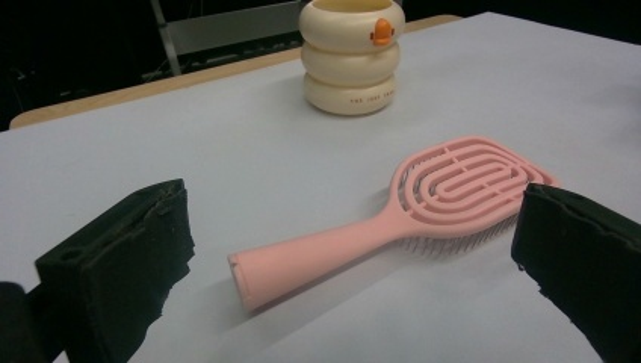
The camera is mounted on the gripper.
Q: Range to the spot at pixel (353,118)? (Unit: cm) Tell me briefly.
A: From the lens, the spot at pixel (353,118) is about 34.2 cm away.
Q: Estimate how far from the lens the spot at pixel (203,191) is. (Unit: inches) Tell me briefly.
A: The spot at pixel (203,191) lies at roughly 10.3 in from the camera.
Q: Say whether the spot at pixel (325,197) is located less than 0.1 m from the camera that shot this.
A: No.
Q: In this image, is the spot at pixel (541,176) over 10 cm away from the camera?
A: Yes.
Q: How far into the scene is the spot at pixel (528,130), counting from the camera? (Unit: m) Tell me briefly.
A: The depth of the spot at pixel (528,130) is 0.318 m.
